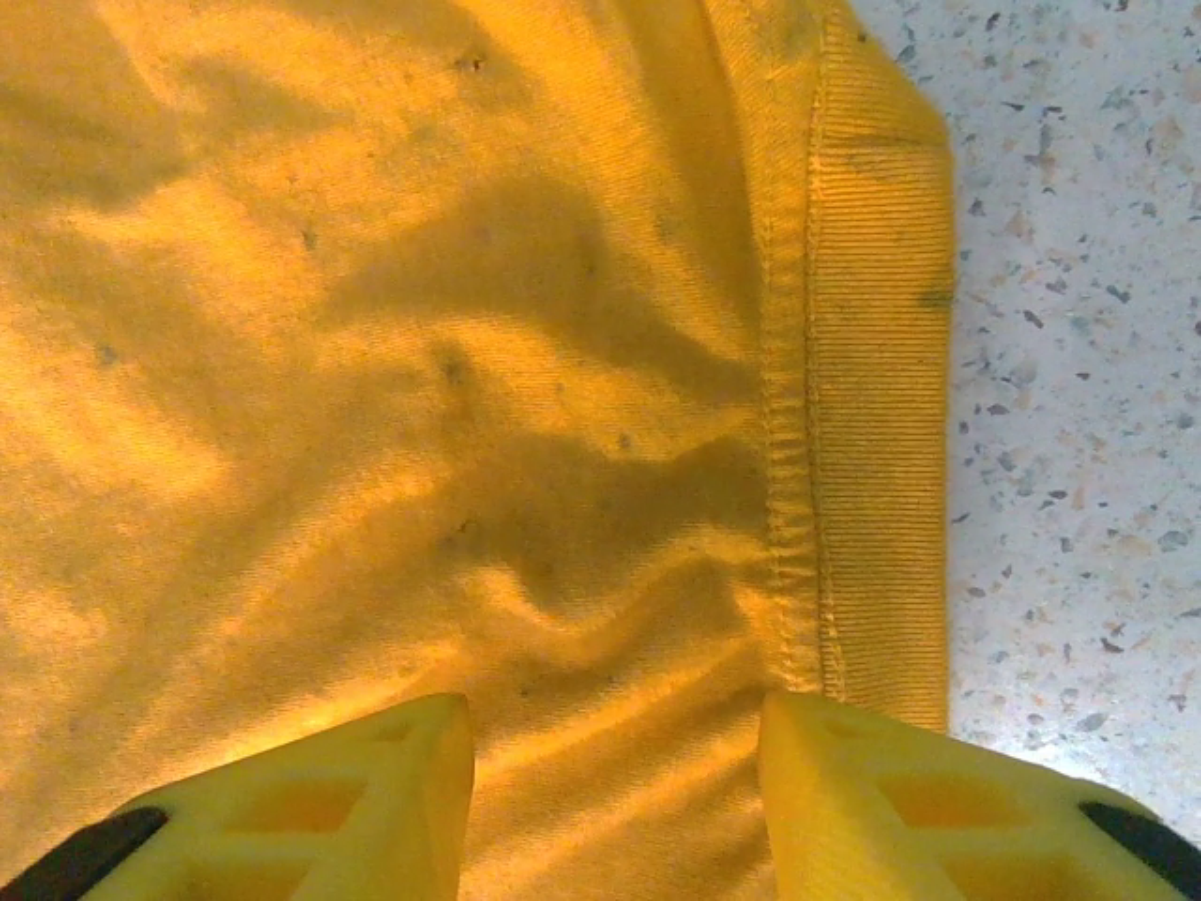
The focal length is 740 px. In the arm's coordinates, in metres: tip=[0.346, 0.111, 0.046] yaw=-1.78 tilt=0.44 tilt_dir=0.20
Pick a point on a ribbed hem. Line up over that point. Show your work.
Ribbed hem: at (854, 376)
Where the gripper would land: (649, 648)
Offset right in the picture ≈ 0.033 m
Offset up in the picture ≈ 0.046 m
Picture right, in the arm's axes = (cos(yaw), sin(yaw)) = (cos(-1.78), sin(-1.78)) = (-0.208, -0.978)
Picture up, in the arm's axes = (-sin(yaw), cos(yaw)) = (0.978, -0.208)
Move = offset right × picture right + offset up × picture up = 0.033 × (-0.208, -0.978) + 0.046 × (0.978, -0.208) = (0.038, -0.042) m
Target = tip + move = (0.346, 0.111) + (0.038, -0.042) = (0.384, 0.069) m
Length of the move = √(0.038² + (-0.042)²) = 0.057 m
Already lined up (within 0.02 m)? 0.057 ≥ 0.02, so no
